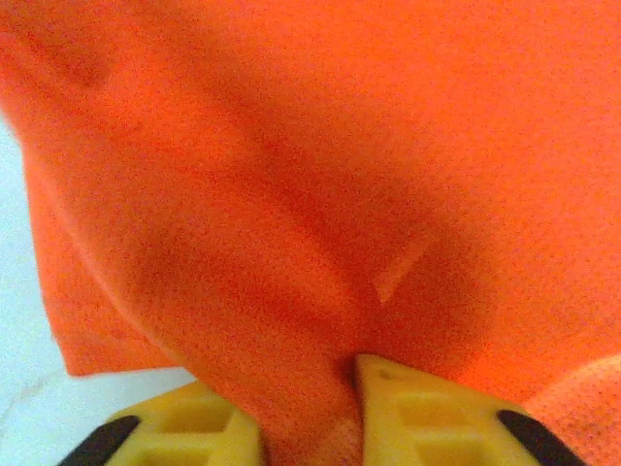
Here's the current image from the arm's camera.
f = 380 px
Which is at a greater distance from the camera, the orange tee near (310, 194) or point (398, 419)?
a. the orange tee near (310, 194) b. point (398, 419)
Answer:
a
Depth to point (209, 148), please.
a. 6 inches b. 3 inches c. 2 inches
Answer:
b
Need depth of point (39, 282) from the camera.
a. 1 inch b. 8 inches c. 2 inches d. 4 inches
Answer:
d
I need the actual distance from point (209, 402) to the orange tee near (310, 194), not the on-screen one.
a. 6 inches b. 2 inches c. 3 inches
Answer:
b
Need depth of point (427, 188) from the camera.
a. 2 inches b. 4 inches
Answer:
b
